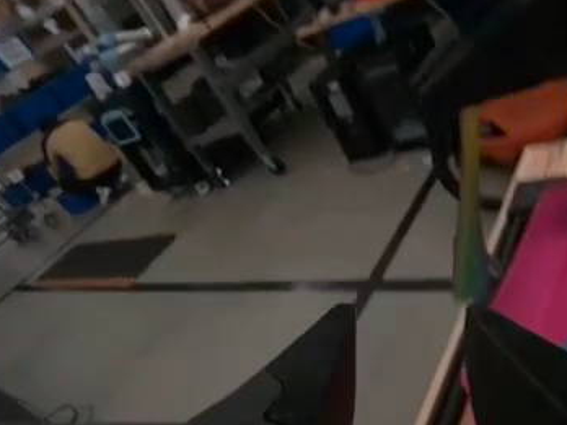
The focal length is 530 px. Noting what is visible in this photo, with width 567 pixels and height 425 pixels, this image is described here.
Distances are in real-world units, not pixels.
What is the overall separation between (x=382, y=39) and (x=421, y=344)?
1.784m

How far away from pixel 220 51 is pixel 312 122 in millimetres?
846

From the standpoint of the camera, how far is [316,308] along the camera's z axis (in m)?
2.137

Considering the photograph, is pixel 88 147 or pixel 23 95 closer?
pixel 88 147

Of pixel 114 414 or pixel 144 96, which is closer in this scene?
pixel 114 414

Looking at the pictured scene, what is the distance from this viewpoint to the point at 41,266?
4585 millimetres

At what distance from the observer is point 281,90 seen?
425.4 centimetres

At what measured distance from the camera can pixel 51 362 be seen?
3.038 meters

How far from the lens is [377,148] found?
2.940 meters

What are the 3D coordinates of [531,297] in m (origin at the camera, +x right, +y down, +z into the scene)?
(0.228, 0.078, 0.453)

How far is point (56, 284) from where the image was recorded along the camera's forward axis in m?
4.062

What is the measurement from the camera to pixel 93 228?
4.733m

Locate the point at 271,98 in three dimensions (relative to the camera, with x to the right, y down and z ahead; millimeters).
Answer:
(-69, -809, 3874)

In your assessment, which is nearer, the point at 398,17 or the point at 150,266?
the point at 398,17

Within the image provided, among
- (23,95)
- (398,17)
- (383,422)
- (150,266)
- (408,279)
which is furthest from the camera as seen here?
(23,95)

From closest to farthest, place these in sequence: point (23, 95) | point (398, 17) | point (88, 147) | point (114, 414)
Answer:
point (114, 414) → point (398, 17) → point (88, 147) → point (23, 95)

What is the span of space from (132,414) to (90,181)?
275.7 cm

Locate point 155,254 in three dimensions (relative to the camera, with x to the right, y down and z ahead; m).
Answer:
(-0.795, 0.275, 3.536)

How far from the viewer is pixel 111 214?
4.855 metres

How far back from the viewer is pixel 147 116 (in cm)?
383.5

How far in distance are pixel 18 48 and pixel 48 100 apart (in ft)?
1.936

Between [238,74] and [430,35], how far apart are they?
1285 millimetres

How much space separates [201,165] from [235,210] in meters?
0.604
